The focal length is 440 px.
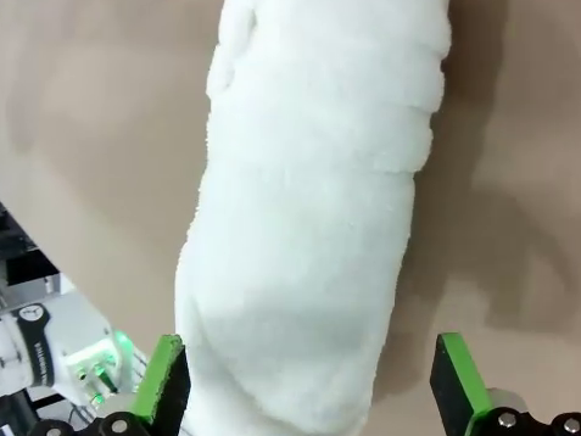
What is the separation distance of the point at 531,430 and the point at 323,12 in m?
0.120

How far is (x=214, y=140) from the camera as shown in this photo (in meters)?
0.140

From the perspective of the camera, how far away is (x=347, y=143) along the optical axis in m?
0.120

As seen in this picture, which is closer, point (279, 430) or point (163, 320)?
point (279, 430)

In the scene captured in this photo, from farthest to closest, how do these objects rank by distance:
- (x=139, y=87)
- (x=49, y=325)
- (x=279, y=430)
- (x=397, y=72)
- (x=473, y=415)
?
1. (x=49, y=325)
2. (x=139, y=87)
3. (x=279, y=430)
4. (x=397, y=72)
5. (x=473, y=415)

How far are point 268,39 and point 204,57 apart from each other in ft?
0.448

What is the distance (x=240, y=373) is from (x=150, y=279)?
18.5cm

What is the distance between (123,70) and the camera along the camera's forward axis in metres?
0.295

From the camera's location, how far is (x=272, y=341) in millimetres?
136

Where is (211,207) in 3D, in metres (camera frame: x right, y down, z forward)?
(-0.026, -0.003, 0.141)

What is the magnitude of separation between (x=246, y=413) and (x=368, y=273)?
6.6 centimetres

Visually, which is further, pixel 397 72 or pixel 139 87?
pixel 139 87

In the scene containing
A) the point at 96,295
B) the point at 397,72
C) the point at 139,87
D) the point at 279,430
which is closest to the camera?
the point at 397,72

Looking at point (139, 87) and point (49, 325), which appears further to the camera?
point (49, 325)

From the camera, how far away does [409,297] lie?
18.2 centimetres

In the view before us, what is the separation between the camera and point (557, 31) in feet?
0.423

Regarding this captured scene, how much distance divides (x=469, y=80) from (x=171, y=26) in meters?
0.190

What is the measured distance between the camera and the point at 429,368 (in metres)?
0.181

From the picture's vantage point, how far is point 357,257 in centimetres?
13.1

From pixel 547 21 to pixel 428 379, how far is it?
157 mm

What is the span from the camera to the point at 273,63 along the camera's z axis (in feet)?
0.391

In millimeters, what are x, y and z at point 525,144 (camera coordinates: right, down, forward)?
(85, -27, 144)

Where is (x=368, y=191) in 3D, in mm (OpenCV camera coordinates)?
(22, -8, 125)
